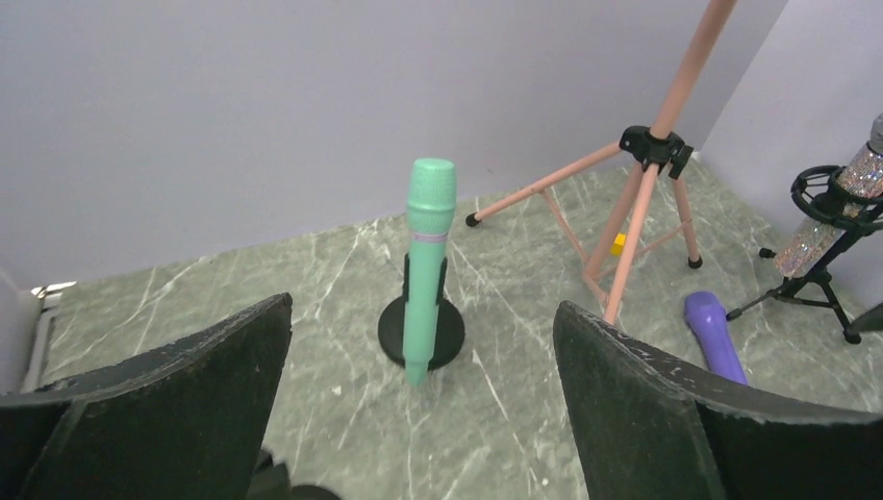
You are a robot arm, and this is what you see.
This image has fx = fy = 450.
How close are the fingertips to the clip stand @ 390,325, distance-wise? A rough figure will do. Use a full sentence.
The distance separating the clip stand @ 390,325 from the fingertips is 45 cm.
